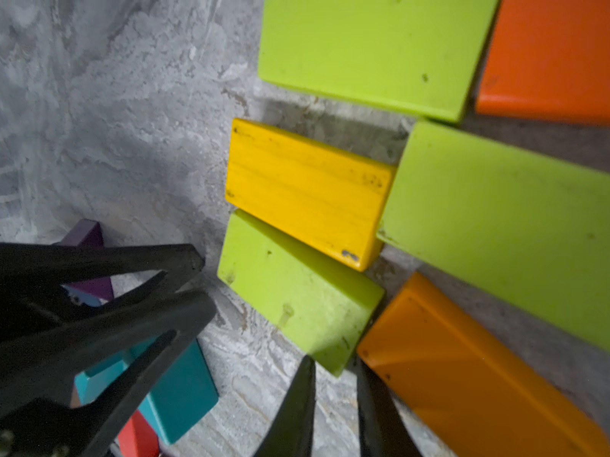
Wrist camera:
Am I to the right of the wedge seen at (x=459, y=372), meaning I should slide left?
nope

